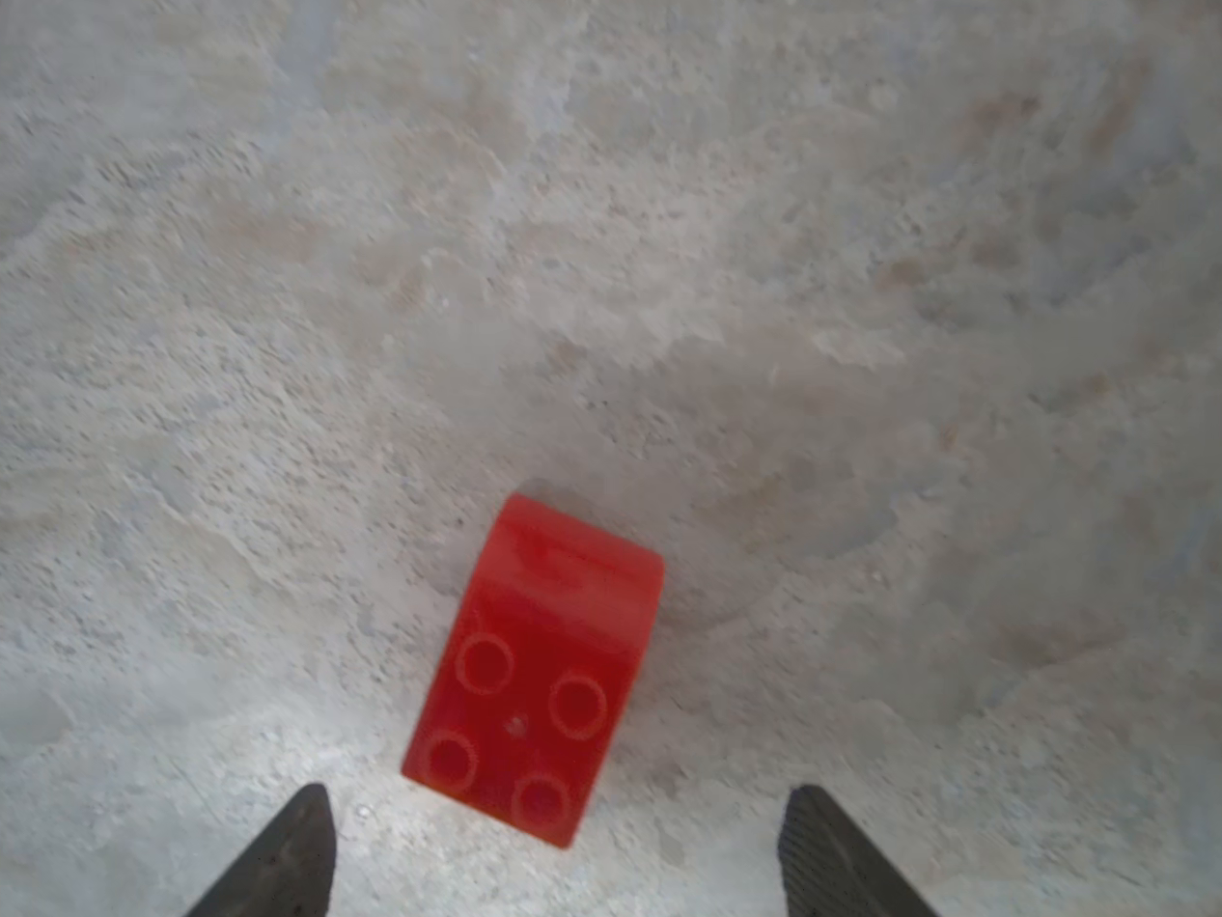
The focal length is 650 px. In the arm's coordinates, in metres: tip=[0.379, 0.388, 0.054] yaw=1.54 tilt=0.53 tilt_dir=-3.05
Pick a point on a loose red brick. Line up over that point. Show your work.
Loose red brick: at (532, 671)
Going straight down, the gripper lands at: (569, 776)
Offset right in the picture ~ -0.006 m
Offset up in the picture ~ 0.016 m
Picture right, in the arm's axes = (cos(yaw), sin(yaw)) = (cos(1.54), sin(1.54)) = (0.031, 1.000)
Picture up, in the arm's axes = (-sin(yaw), cos(yaw)) = (-1.000, 0.031)
Move = offset right * picture right + offset up * picture up = -0.006 * (0.031, 1.000) + 0.016 * (-1.000, 0.031) = (-0.016, -0.006) m
Goal = tip + move = (0.379, 0.388) + (-0.016, -0.006) = (0.363, 0.382) m
Distance to move = sqrt((-0.016)**2 + (-0.006)**2) = 0.017 m
Lined up already (within 0.02 m)? 0.017 < 0.02, so yes
